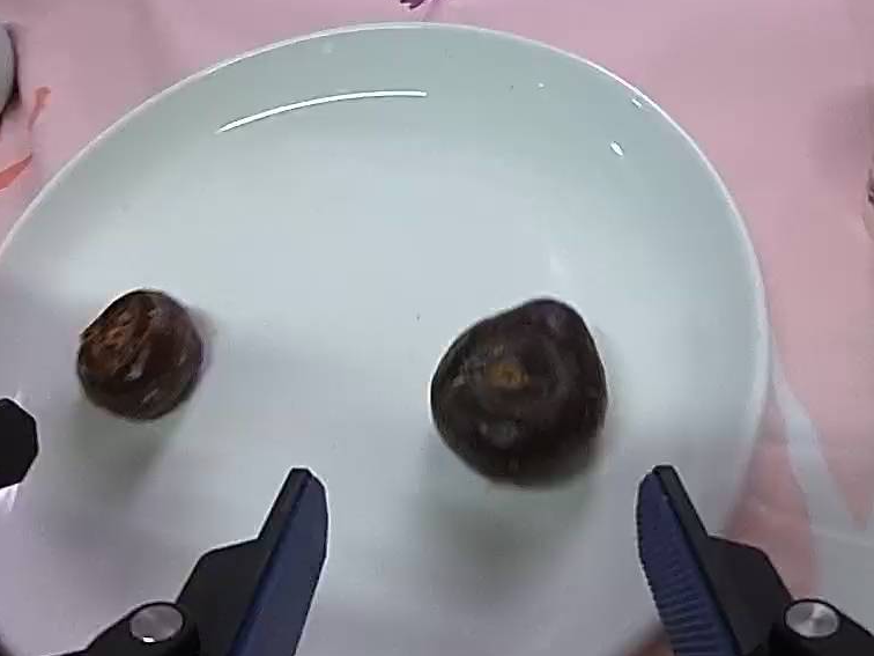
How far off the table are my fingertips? approximately 2.1 inches
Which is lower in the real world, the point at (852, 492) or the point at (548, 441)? the point at (852, 492)
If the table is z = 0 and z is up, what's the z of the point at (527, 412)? approximately 0.9 inches
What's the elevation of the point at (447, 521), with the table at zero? approximately 0.0 inches
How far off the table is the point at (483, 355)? approximately 0.9 inches
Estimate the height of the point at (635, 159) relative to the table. approximately 0.6 inches
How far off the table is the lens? approximately 7.1 inches
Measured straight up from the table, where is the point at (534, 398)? approximately 1.0 inches
